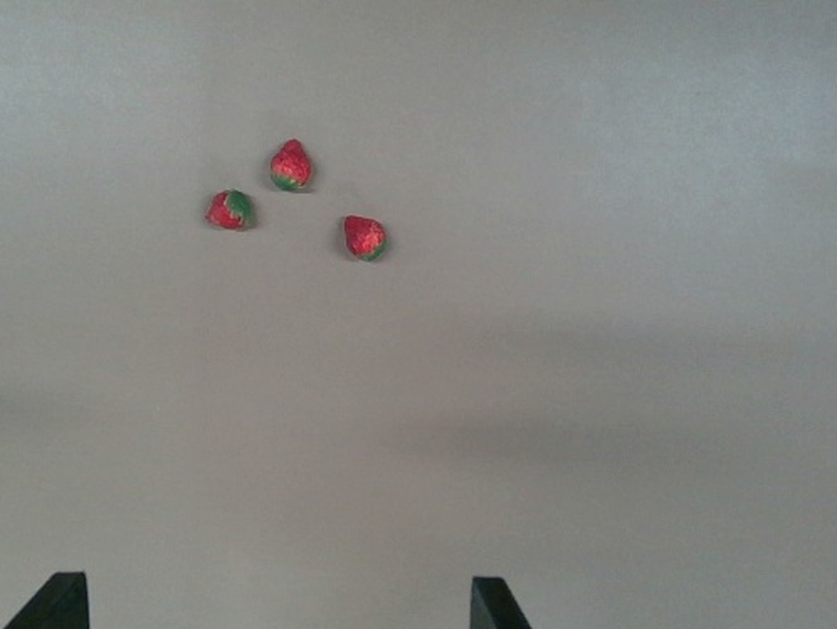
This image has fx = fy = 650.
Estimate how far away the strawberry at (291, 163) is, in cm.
52.0
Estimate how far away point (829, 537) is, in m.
0.62
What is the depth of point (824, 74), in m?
0.51
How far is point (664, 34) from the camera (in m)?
0.50
